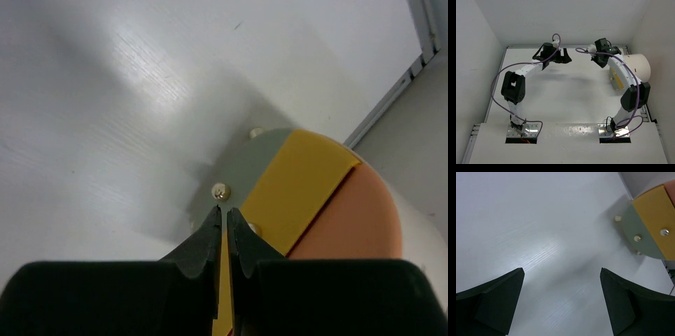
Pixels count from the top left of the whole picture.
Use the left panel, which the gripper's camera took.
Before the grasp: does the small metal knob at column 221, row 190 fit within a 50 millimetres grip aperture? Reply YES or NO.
YES.
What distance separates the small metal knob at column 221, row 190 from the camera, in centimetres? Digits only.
32
